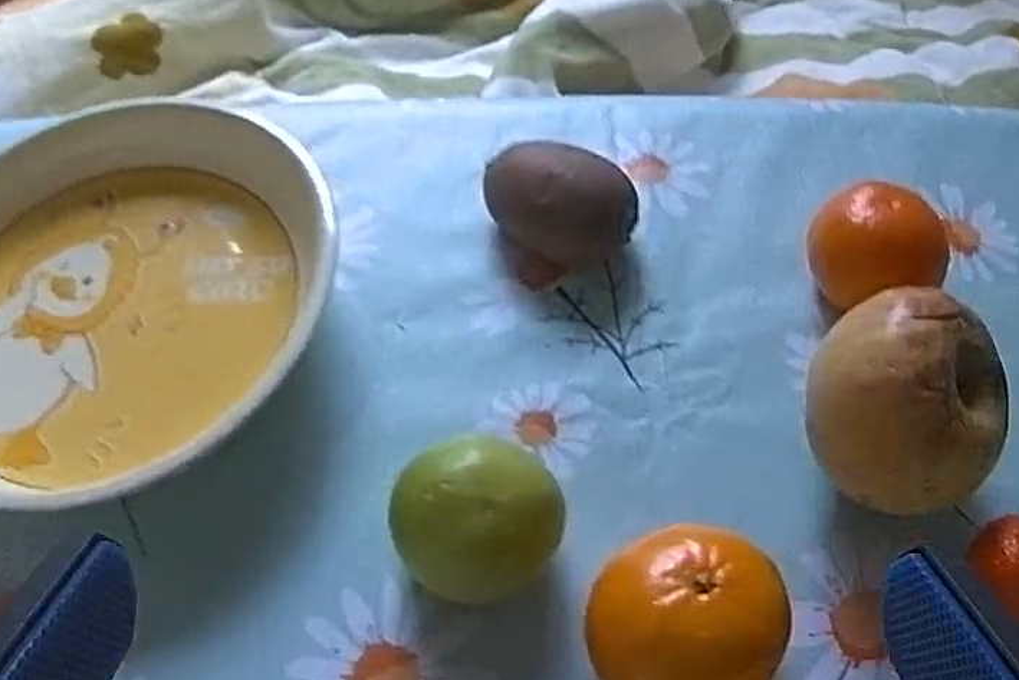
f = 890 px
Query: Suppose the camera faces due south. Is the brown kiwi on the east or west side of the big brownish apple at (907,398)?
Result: east
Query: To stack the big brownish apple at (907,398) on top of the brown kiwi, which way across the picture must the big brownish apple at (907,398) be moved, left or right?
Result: left
